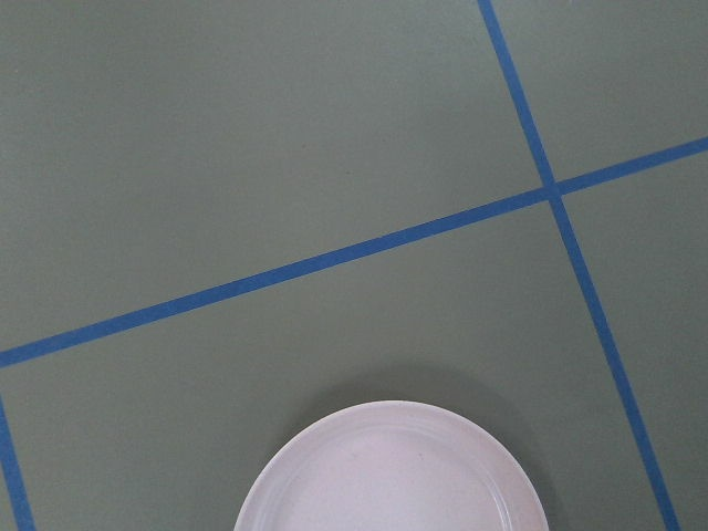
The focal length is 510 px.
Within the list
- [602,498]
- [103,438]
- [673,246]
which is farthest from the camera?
[673,246]

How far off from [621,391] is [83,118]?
42.0 cm

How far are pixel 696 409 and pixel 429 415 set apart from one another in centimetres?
20.2

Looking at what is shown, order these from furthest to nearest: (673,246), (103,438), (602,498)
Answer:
(673,246) → (602,498) → (103,438)

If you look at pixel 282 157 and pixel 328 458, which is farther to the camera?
pixel 282 157

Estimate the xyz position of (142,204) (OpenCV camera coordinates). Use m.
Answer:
(-0.143, -0.043, 0.347)

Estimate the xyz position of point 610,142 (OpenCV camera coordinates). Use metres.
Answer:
(0.192, -0.094, 0.385)

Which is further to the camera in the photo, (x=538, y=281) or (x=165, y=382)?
(x=538, y=281)

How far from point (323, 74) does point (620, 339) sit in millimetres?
286

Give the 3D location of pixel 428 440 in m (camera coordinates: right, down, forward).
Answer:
(0.049, 0.115, 0.340)

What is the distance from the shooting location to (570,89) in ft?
1.267

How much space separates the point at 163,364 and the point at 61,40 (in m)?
0.234

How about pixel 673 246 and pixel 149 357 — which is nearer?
pixel 149 357

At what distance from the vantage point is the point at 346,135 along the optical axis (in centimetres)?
36.6

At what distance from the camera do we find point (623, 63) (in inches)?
15.46

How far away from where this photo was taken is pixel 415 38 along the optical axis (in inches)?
14.91

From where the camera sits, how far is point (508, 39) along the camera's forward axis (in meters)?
0.386

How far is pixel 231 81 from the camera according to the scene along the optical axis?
36.2 cm

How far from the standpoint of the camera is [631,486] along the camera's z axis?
14.11 inches

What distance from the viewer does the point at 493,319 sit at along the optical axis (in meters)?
0.362

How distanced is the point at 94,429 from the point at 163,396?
4.7 cm

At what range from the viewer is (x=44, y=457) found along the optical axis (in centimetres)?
32.5

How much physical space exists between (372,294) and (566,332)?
142 millimetres
